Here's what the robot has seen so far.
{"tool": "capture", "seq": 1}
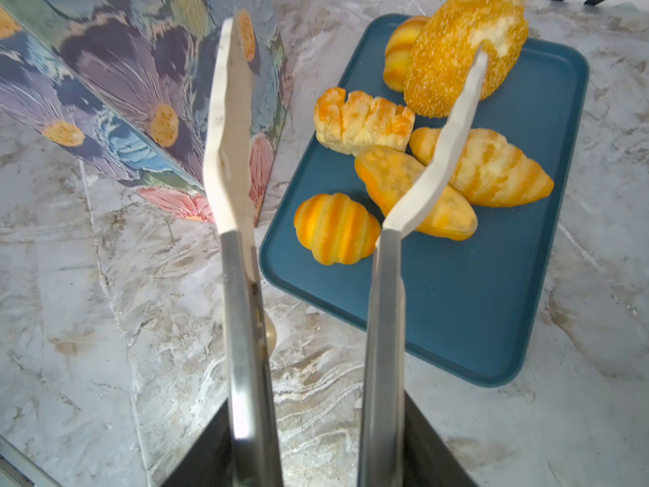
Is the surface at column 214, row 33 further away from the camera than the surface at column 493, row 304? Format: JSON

{"value": false}

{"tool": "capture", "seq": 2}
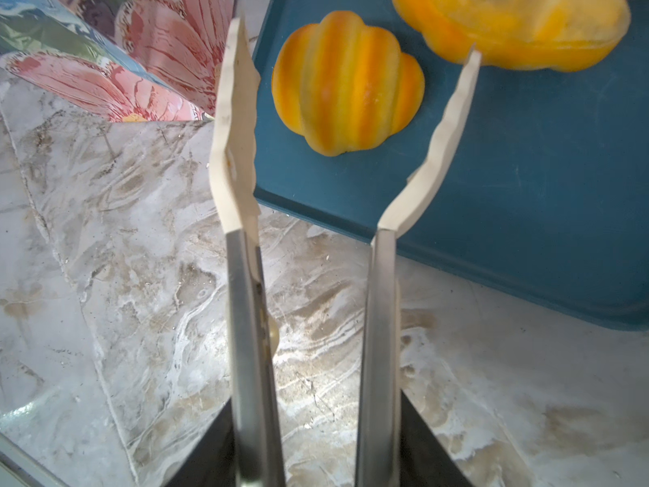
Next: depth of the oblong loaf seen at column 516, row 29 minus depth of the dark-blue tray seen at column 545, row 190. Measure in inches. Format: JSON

{"value_in": -1}

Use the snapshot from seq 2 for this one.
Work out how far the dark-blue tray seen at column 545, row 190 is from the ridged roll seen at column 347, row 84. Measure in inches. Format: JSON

{"value_in": 5}

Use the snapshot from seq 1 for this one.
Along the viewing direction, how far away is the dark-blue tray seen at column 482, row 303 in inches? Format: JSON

{"value_in": 11}

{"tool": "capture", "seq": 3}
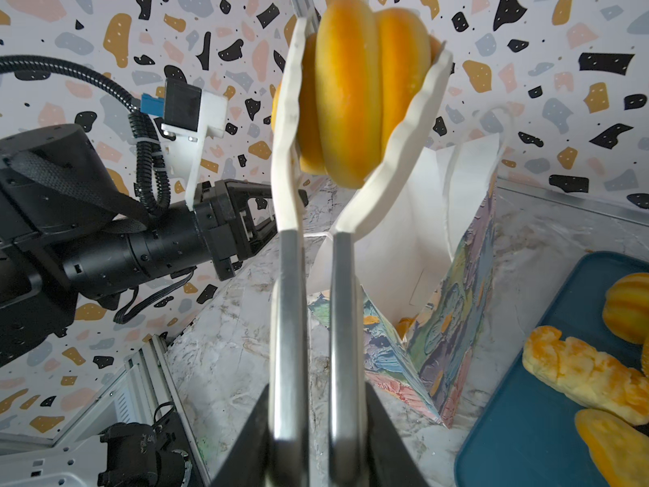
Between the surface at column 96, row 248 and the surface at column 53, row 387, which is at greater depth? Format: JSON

{"value": "surface at column 53, row 387"}

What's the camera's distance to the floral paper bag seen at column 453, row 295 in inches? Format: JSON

{"value_in": 9}

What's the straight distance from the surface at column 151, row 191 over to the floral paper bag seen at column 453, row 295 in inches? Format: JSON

{"value_in": 10}

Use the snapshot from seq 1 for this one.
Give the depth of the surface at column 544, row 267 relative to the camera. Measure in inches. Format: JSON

{"value_in": 10}

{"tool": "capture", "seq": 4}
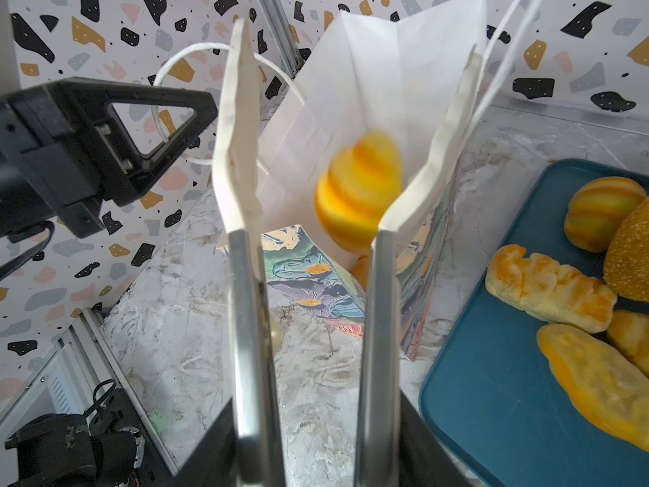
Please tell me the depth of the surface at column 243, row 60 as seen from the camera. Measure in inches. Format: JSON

{"value_in": 4}

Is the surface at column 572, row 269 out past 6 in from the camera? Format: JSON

{"value": true}

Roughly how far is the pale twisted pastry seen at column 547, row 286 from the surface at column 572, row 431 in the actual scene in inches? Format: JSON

{"value_in": 5}

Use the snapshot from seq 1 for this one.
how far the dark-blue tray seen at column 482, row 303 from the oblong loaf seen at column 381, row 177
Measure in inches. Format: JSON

{"value_in": 6}

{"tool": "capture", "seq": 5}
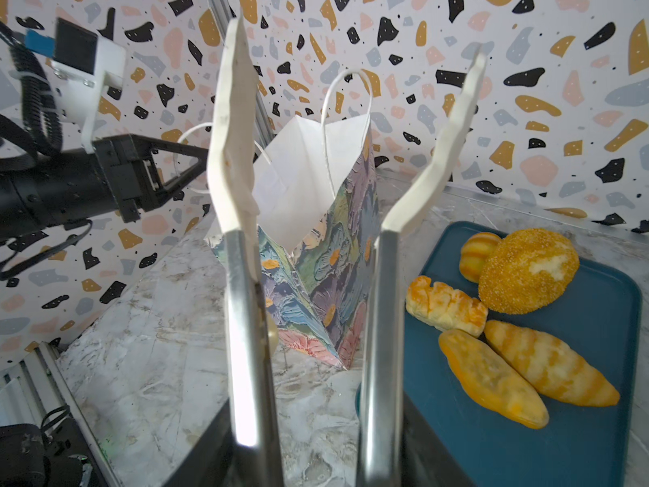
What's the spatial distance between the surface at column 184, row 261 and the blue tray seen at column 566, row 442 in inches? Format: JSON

{"value_in": 28}

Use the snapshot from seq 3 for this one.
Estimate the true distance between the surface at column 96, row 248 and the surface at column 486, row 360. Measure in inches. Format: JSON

{"value_in": 19}

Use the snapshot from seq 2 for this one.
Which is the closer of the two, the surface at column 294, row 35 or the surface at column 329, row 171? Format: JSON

{"value": "surface at column 294, row 35"}

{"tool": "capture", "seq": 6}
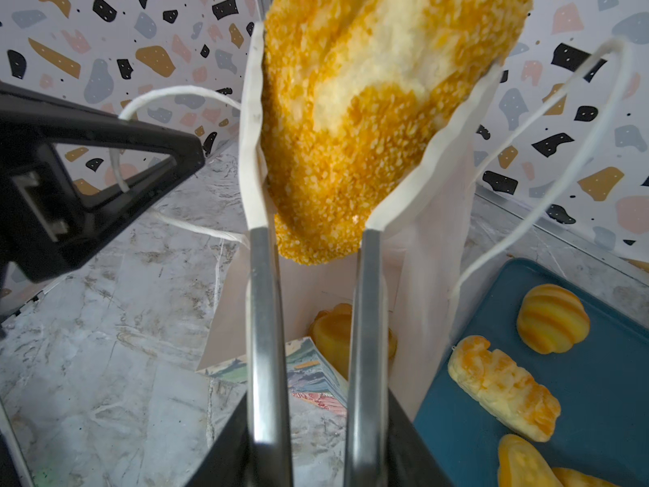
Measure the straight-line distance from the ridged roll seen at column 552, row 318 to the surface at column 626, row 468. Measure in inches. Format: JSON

{"value_in": 6}

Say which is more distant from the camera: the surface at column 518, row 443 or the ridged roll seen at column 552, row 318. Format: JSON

{"value": "ridged roll seen at column 552, row 318"}

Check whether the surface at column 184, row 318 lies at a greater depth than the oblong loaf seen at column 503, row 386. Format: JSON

{"value": true}

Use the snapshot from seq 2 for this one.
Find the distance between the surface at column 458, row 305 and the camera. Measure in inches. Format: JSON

{"value_in": 7}

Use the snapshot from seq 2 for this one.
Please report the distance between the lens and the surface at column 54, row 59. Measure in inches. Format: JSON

{"value_in": 7}

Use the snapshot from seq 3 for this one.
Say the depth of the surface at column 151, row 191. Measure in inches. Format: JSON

{"value_in": 9}

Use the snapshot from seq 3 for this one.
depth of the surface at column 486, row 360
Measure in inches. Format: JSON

{"value_in": 15}

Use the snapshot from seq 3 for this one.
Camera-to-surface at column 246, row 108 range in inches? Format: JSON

{"value_in": 25}

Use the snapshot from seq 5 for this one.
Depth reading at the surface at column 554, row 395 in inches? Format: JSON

{"value_in": 13}

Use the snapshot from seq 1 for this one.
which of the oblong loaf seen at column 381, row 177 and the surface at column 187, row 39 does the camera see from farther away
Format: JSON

{"value": "oblong loaf seen at column 381, row 177"}

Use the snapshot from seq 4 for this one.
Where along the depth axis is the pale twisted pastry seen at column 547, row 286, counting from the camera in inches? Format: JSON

{"value_in": 11}

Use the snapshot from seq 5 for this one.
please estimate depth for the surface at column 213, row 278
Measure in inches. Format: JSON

{"value_in": 23}

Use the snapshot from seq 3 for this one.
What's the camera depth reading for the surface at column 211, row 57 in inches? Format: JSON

{"value_in": 22}

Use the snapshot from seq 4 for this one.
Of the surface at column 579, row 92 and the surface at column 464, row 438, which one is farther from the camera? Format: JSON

{"value": "surface at column 579, row 92"}

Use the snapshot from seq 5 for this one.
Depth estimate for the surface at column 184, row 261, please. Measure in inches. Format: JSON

{"value_in": 25}

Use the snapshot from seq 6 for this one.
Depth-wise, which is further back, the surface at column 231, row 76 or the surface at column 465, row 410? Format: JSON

{"value": "surface at column 231, row 76"}

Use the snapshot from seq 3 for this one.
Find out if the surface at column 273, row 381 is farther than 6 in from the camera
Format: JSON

{"value": false}

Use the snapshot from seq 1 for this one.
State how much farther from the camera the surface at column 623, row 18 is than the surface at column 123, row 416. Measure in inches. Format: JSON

{"value_in": 3}

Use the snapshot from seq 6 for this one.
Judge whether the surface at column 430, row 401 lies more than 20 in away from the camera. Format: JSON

{"value": false}

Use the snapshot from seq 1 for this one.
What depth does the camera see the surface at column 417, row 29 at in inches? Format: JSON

{"value_in": 12}

